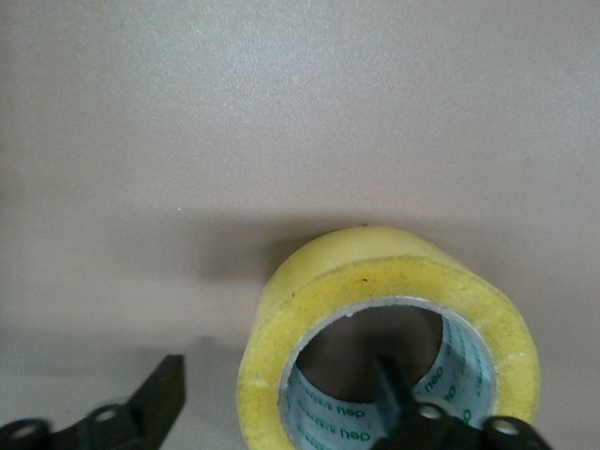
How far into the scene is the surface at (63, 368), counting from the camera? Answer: 17.5cm
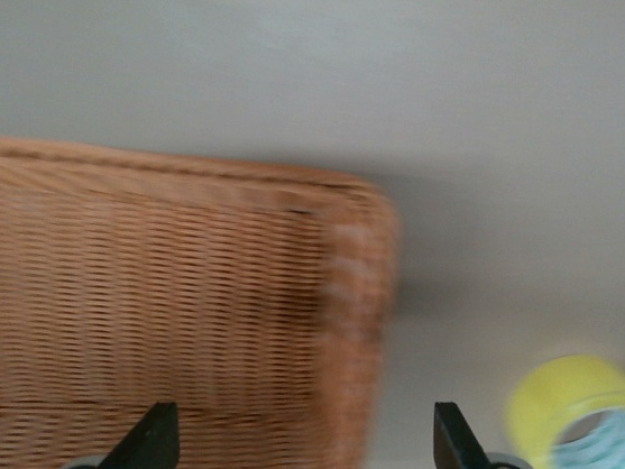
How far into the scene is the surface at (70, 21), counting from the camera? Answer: 27.4cm
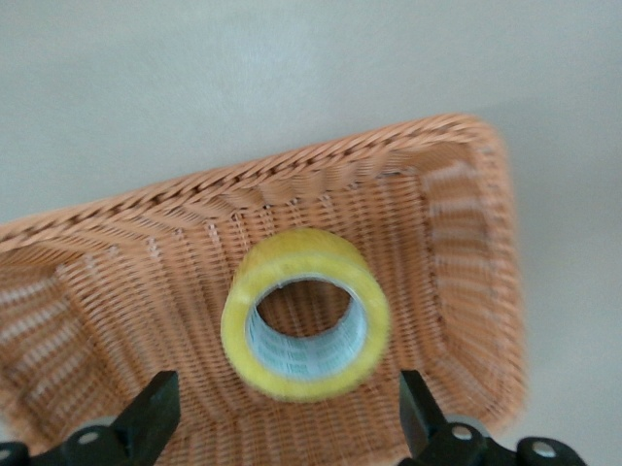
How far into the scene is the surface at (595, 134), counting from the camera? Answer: 29.0cm
